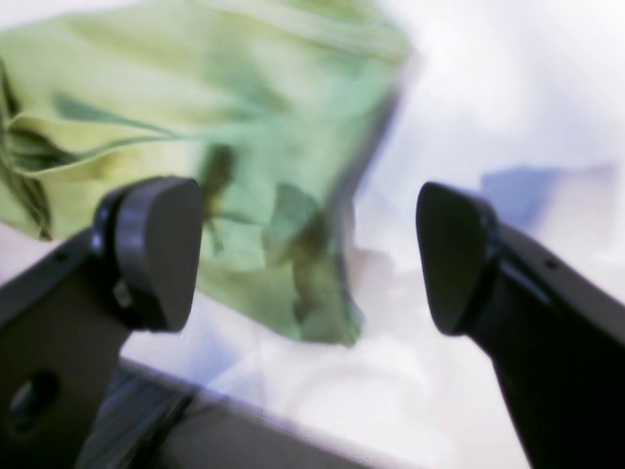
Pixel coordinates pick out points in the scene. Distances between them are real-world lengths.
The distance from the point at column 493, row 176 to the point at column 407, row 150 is 3.7 cm.
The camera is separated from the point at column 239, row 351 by 24.9 cm.
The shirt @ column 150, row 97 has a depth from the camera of 19.9 cm.
